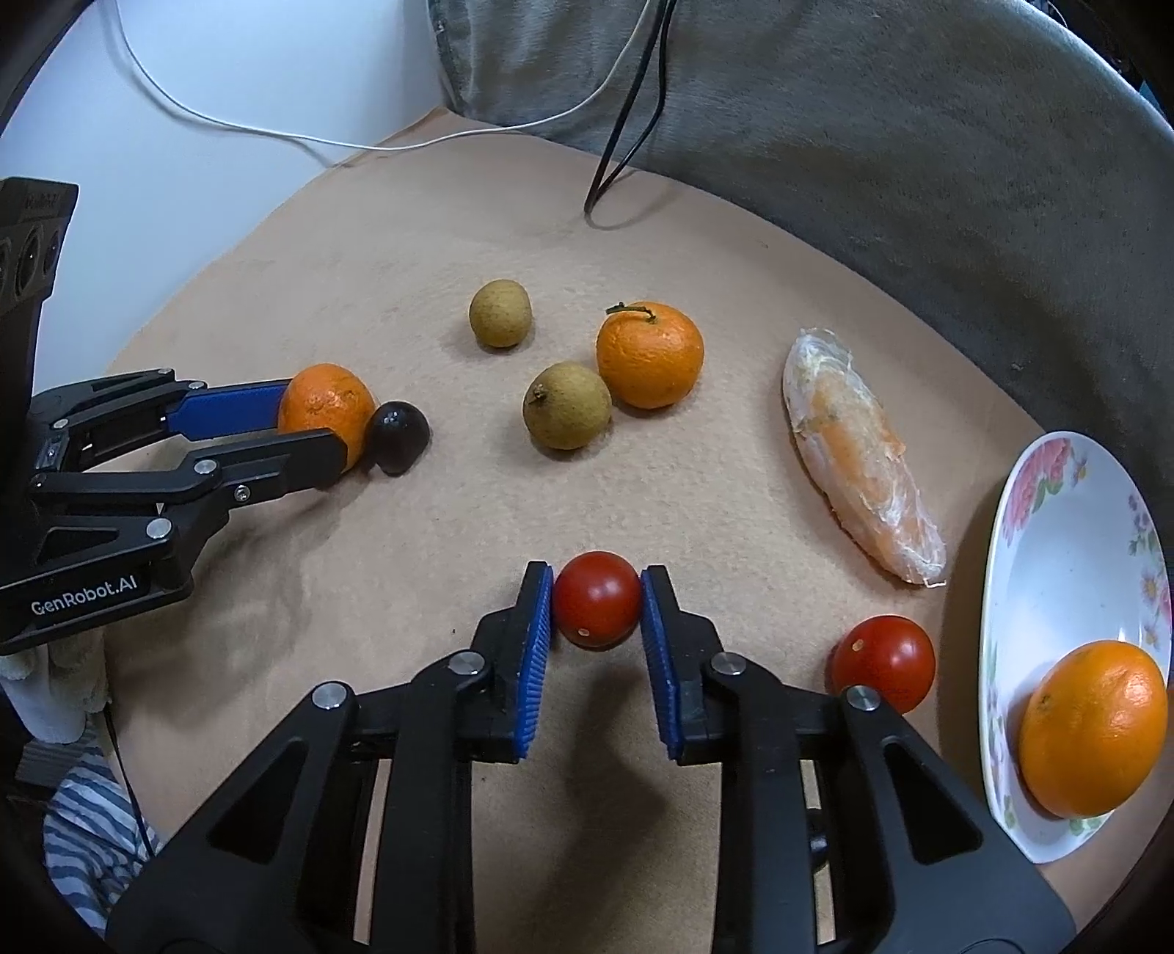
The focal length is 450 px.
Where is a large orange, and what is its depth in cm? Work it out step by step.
Location: (650, 352)
Endpoints: (650, 301), (650, 409)
Apparent size = 409 − 301 = 108 px
Actual size ≈ 3.5 cm
Depth = focal length × actual size ÷ apparent size = 450 × 3.5 ÷ 108 = 14.6 cm
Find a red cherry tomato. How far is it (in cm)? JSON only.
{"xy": [886, 654], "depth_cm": 9.2}
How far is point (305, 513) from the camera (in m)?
0.137
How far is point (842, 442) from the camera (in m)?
0.122
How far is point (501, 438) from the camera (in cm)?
15.1
